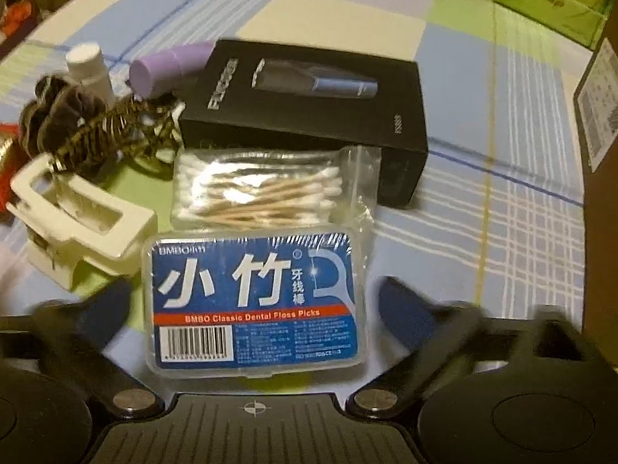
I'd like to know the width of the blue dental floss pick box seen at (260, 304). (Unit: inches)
2.1 inches
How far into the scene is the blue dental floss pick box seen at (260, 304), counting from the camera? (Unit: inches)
5.6 inches
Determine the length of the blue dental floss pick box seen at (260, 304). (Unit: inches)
3.1 inches
